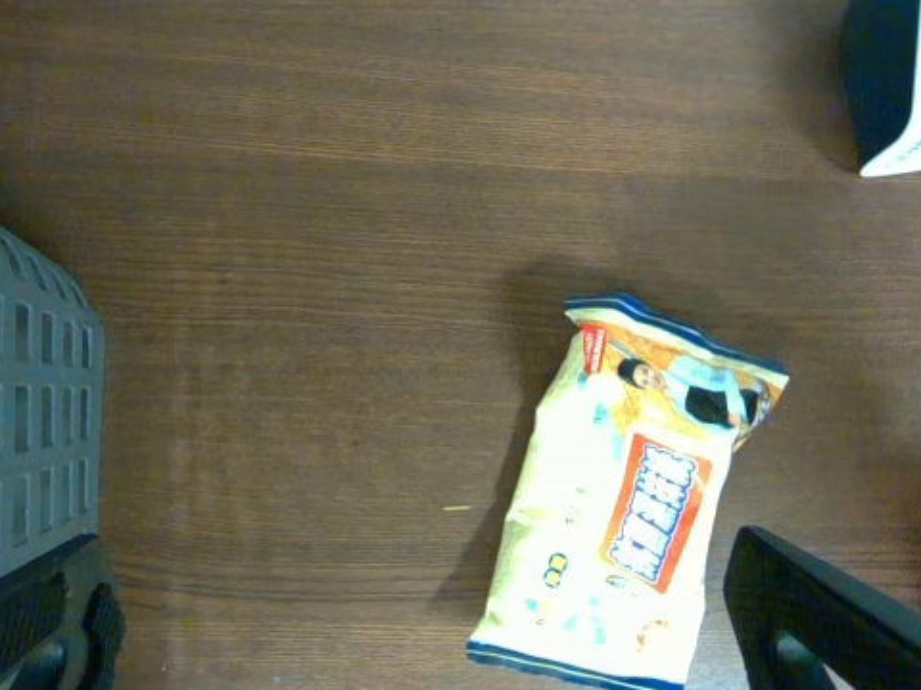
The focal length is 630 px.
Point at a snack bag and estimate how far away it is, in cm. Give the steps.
Location: (659, 401)
Edges: (522, 469), (710, 524)
Span in the image = √((710 − 522)² + (524 − 469)²) = 196 px
Real span ≈ 10.8 cm
Depth = focal length × real span ÷ span in the image = 630 × 10.8 ÷ 196 = 34.7 cm
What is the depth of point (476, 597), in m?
0.369
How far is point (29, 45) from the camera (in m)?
0.387
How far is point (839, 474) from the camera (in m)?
0.389
